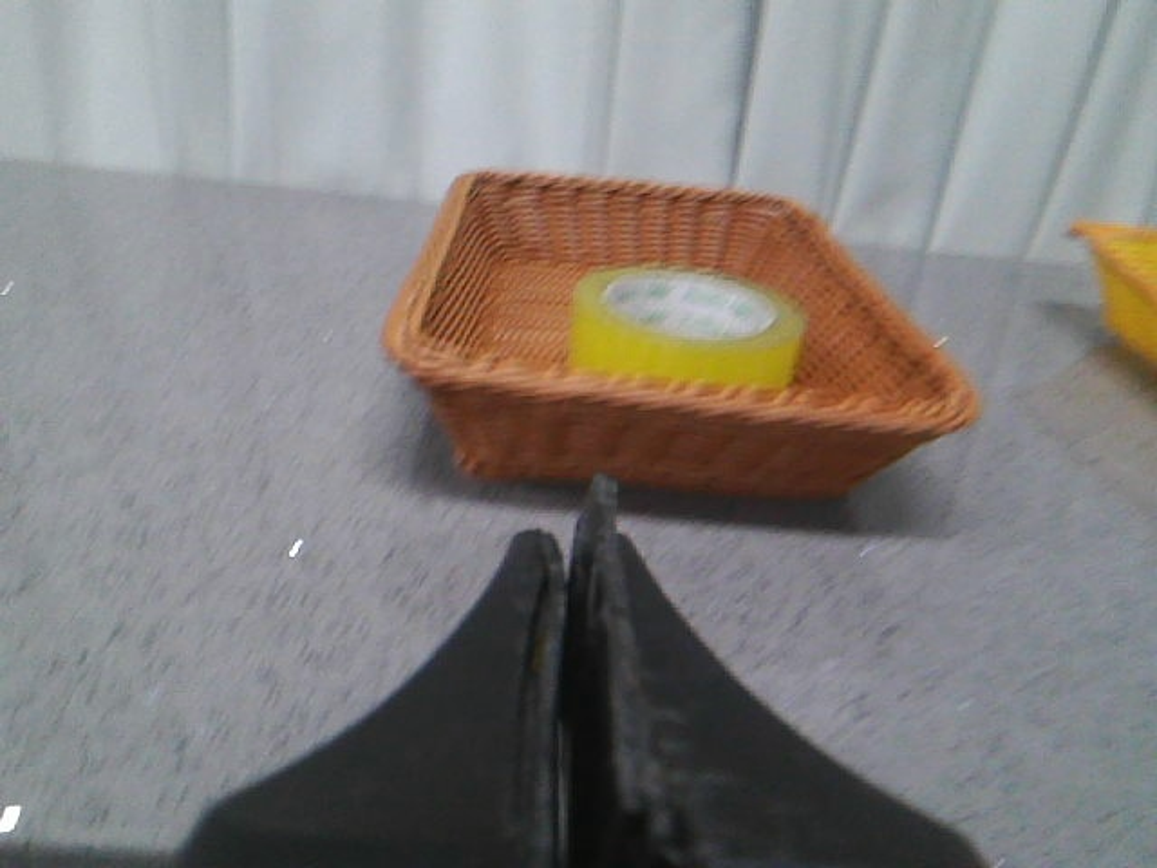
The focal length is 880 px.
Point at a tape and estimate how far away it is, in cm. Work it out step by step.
Location: (733, 339)
Edges: (571, 315), (802, 336)
Size in the image = √((802 - 571)² + (336 - 315)²) = 232 px
True size ≈ 10.4 cm
Depth = focal length · true size / size in the image = 880 · 10.4 / 232 = 39.4 cm
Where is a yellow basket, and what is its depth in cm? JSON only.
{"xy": [1123, 248], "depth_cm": 63.0}
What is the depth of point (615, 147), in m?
0.763
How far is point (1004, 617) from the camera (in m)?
0.335
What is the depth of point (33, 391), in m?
0.408
